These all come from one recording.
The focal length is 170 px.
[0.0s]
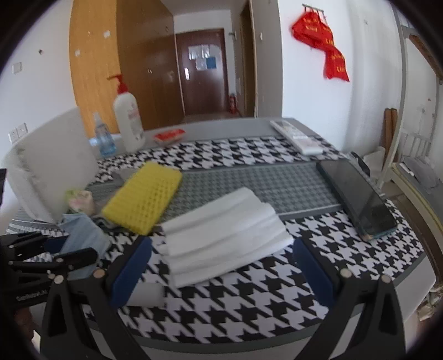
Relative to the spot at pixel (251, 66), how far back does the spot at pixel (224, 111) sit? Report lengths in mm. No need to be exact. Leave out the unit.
1509
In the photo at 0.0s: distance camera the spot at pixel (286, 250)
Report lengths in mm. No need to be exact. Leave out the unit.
149
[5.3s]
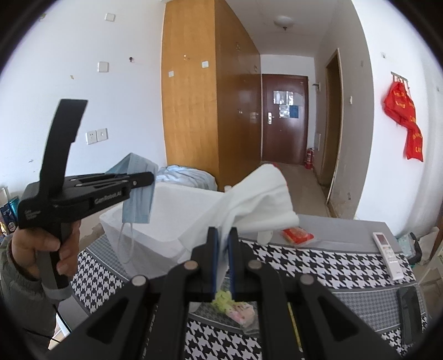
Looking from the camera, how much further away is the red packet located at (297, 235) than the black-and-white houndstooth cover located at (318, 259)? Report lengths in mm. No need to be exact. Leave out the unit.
60
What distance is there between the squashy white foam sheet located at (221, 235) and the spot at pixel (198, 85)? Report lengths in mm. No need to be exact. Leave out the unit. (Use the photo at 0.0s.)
3842
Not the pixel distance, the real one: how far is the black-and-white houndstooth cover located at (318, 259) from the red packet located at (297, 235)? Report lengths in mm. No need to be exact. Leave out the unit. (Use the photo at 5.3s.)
87
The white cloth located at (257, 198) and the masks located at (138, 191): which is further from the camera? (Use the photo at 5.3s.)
masks
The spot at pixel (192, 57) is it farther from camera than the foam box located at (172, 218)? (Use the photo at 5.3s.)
yes
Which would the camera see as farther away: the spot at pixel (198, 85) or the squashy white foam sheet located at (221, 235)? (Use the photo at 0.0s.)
spot at pixel (198, 85)
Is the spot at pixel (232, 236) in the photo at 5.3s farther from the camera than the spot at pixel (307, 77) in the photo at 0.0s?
no
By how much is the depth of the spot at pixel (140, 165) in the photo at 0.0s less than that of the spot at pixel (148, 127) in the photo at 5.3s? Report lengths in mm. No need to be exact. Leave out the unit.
1065
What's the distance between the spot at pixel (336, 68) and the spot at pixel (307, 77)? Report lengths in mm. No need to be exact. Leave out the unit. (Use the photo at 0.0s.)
277
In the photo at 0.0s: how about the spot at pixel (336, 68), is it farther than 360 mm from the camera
yes
